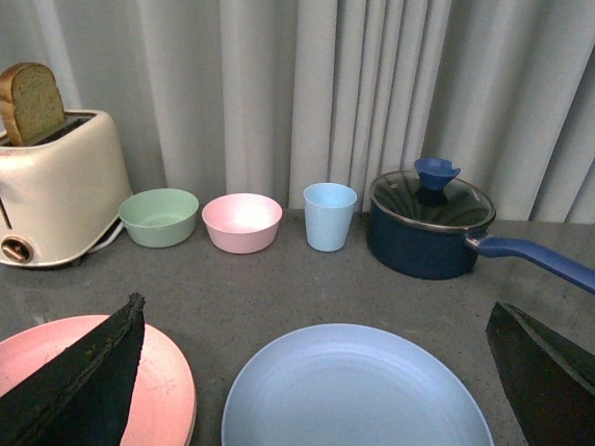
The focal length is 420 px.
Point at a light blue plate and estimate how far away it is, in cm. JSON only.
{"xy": [357, 404], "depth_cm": 38.5}
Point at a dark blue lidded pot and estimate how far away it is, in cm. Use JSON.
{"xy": [430, 221], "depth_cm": 51.3}
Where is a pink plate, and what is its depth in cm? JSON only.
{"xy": [166, 388], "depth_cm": 37.9}
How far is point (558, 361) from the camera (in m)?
0.078
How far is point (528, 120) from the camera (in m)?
0.625
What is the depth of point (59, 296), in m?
0.510
